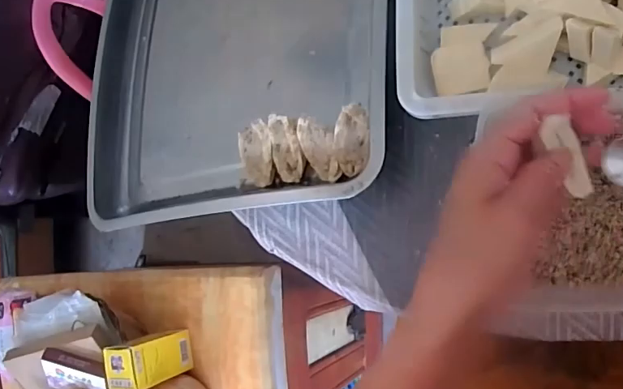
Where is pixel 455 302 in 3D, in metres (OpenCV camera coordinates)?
(0.072, 0.054, 0.236)

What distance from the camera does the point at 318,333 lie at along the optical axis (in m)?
0.807

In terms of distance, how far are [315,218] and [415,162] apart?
9.9 centimetres

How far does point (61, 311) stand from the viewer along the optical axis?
0.606 meters

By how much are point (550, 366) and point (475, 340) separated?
0.548 ft

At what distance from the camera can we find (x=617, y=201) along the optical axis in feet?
1.036

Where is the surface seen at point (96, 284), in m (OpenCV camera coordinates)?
(-0.363, 0.116, 0.764)

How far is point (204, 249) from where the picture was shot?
1411 mm

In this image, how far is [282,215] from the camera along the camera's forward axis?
1.503 ft

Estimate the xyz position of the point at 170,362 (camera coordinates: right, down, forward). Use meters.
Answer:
(-0.193, 0.198, 0.607)

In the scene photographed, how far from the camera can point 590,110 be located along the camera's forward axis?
240 millimetres

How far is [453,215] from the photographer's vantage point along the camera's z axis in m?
0.238

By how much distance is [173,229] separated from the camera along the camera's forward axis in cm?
140.8

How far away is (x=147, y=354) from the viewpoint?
57.6 centimetres

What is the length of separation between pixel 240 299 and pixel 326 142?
0.299 m

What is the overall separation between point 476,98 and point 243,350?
1.452ft
